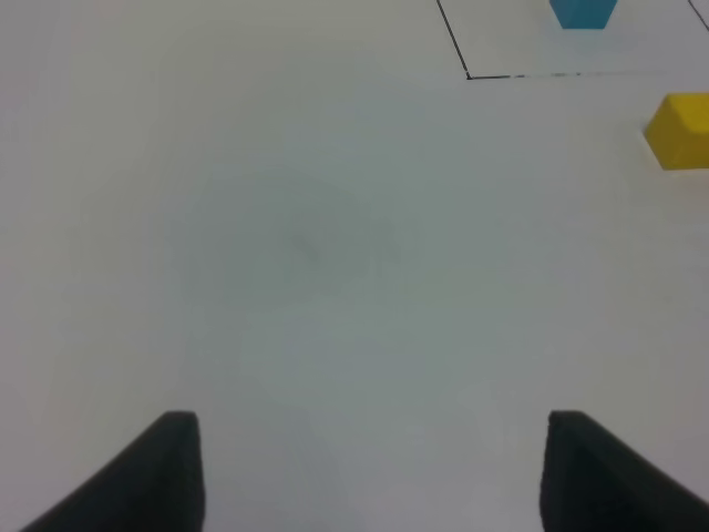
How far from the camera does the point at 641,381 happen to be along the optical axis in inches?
15.24

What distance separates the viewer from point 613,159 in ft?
1.611

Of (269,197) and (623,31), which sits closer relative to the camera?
(269,197)

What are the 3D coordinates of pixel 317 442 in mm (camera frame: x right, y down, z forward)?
(-22, 88, 345)

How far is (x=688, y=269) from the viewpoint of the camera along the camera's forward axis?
0.439m

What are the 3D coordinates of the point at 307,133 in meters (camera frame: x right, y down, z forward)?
(-0.037, -0.096, 0.473)

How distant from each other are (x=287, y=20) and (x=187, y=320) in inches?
11.24

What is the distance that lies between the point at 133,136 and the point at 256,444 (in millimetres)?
232

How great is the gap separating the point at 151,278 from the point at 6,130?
15.6 cm

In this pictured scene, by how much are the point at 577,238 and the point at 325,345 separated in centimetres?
18.7

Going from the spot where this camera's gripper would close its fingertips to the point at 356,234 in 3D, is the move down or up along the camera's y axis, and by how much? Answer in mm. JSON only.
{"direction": "up", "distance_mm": 53}

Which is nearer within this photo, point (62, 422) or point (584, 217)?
point (62, 422)

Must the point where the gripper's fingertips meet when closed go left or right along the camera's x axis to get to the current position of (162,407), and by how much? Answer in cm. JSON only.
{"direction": "left", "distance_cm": 10.5}

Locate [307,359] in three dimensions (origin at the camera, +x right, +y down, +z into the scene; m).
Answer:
(-0.029, 0.049, 0.371)

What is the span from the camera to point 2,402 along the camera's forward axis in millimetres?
339

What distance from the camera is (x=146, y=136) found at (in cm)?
45.5

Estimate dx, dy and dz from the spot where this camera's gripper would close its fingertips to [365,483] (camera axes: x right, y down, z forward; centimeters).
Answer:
(-0.1, 7.6, 21.2)

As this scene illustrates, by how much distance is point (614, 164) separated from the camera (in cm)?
48.8

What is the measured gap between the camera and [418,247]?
1.394 ft

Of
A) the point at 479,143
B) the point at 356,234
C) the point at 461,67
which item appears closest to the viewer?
the point at 356,234

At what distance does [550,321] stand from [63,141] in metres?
0.331

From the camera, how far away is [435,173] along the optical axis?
0.465 meters

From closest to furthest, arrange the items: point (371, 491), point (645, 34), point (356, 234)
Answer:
point (371, 491) → point (356, 234) → point (645, 34)

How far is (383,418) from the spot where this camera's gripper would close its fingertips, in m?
0.238

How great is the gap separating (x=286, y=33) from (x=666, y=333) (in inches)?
13.93

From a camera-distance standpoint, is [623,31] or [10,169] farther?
[623,31]

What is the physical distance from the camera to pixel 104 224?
1.342 ft
